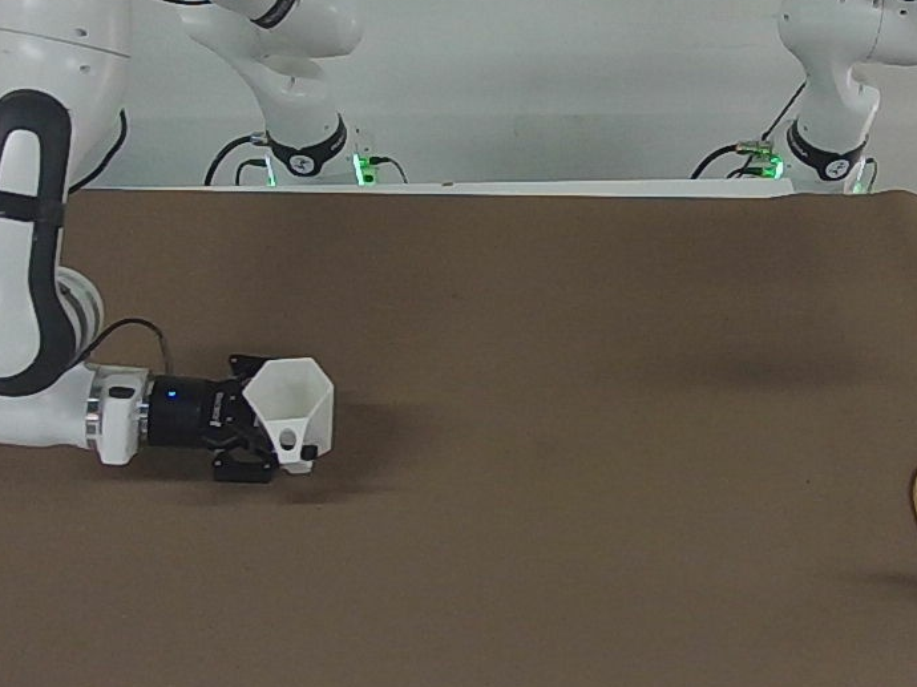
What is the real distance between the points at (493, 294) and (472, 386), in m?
0.15
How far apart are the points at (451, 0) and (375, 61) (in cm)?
23.0
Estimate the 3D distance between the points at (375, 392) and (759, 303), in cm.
53.3
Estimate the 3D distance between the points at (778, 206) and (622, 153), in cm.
81.8
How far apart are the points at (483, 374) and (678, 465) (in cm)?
27.3
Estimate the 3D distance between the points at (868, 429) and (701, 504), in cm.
24.0
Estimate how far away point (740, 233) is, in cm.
121.0
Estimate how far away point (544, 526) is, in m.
0.93
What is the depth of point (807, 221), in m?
1.21
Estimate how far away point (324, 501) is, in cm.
94.6
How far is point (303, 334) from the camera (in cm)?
108.4
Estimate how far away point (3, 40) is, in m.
0.70
